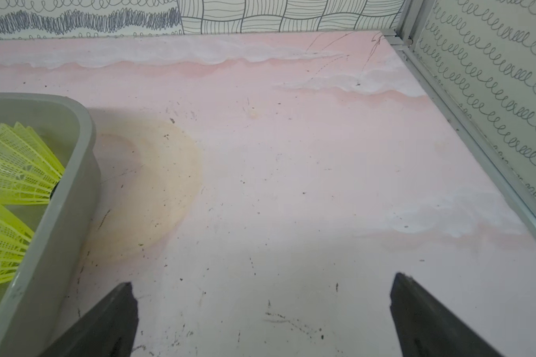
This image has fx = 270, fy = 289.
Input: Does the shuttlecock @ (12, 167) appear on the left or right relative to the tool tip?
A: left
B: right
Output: A
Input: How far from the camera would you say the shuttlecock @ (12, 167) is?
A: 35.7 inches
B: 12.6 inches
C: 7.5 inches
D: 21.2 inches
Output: C
